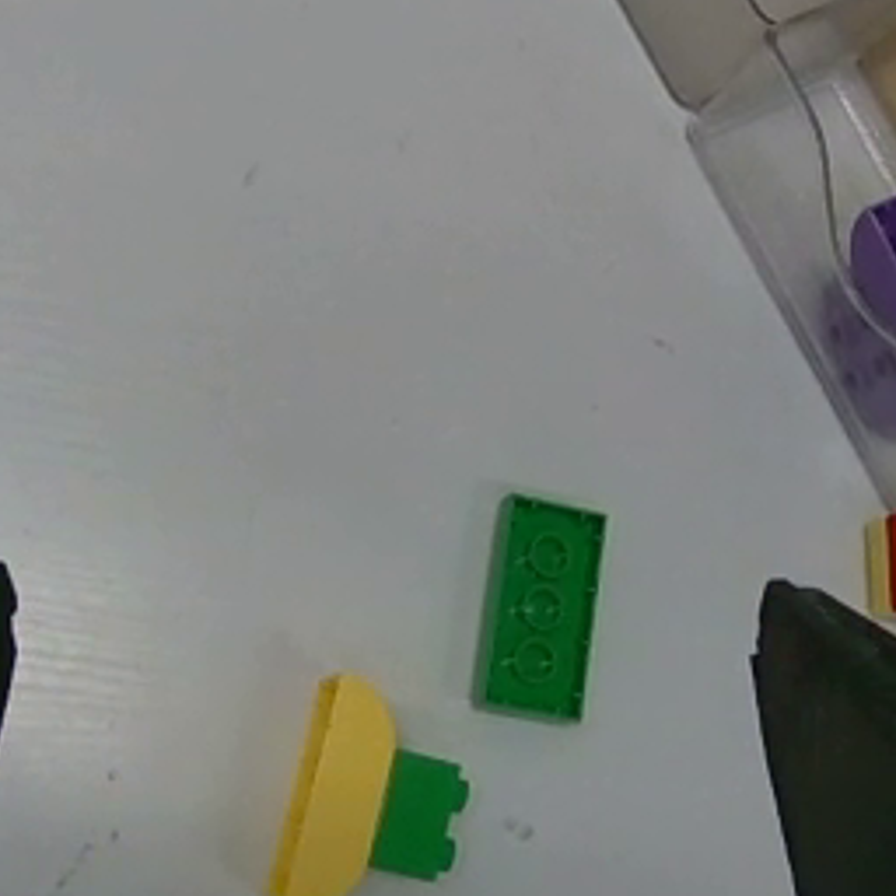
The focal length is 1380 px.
> What's your best estimate of how long the flat green brick is, in centimeters? Roughly is fine. Return JSON.
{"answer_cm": 6}
> Distance of the flat green brick from the lens, in centimeters? Roughly is fine. Return JSON.
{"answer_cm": 41}
